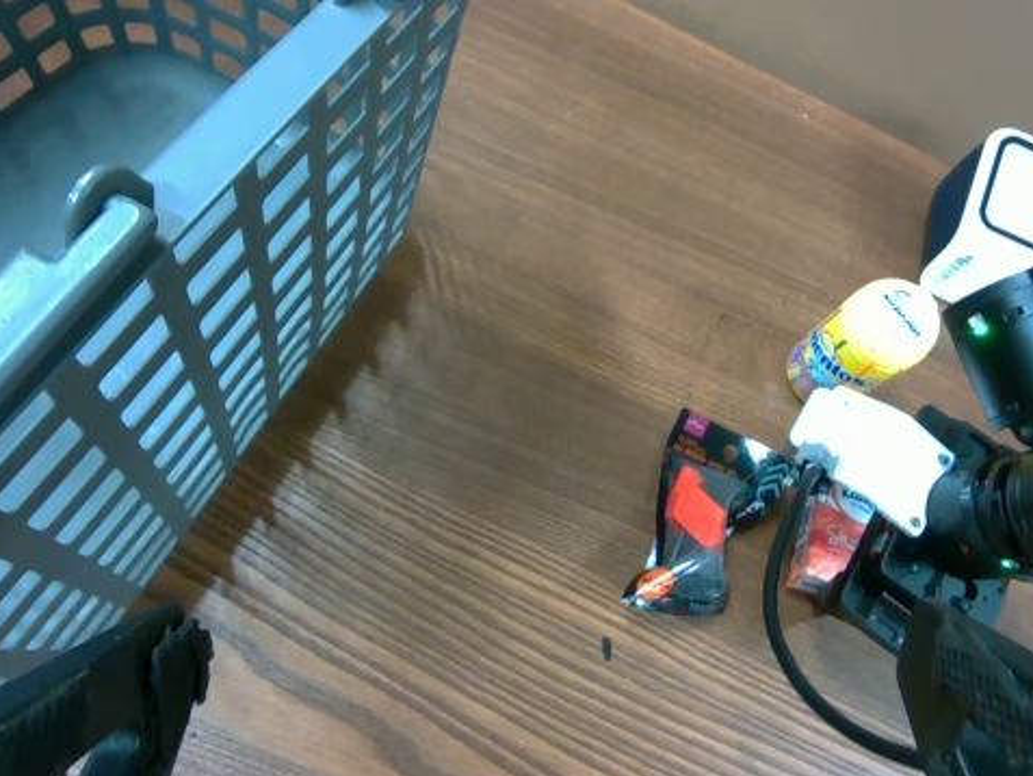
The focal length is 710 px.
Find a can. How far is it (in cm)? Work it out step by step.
Pixel: (880, 332)
Edges: (803, 400), (925, 293)
Apparent size = √((925 - 803)² + (400 - 293)²) = 162 px
Actual size ≈ 10.6 cm
Depth = focal length · actual size / apparent size = 710 · 10.6 / 162 = 46.5 cm
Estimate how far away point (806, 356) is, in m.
0.483
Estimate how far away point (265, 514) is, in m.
0.391
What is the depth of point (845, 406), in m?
0.373
